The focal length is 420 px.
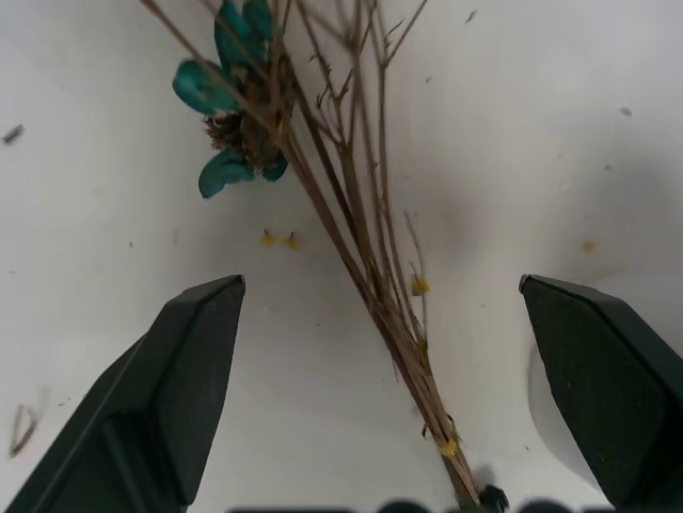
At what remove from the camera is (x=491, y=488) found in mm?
141

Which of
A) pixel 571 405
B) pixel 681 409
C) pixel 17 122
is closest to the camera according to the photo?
pixel 681 409

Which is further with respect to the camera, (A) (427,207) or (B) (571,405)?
(A) (427,207)

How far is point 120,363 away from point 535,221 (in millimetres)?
130

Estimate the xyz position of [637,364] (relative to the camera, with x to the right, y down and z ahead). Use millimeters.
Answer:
(47, 17, 66)

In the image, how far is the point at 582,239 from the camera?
146mm

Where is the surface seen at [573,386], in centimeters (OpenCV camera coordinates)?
(4.6, 2.5, 8.2)

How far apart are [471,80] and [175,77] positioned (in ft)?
0.293

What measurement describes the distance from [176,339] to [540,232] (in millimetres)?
123

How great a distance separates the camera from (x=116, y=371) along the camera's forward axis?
65mm

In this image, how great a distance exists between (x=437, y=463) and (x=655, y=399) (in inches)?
3.69

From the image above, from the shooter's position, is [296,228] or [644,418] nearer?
[644,418]

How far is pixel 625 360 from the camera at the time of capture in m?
0.068

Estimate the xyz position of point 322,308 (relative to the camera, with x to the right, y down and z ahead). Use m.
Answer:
(-0.006, 0.015, 0.128)

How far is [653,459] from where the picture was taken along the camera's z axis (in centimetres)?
6.3

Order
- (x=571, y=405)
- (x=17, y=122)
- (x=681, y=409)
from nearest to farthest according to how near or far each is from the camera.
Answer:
(x=681, y=409), (x=571, y=405), (x=17, y=122)

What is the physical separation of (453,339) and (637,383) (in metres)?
0.072

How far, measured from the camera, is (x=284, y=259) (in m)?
0.127

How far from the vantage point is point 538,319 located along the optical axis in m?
0.097

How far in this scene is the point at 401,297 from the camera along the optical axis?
13.4cm

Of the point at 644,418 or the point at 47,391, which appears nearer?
the point at 644,418

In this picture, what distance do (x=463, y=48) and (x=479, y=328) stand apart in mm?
90

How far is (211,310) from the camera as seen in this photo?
80mm
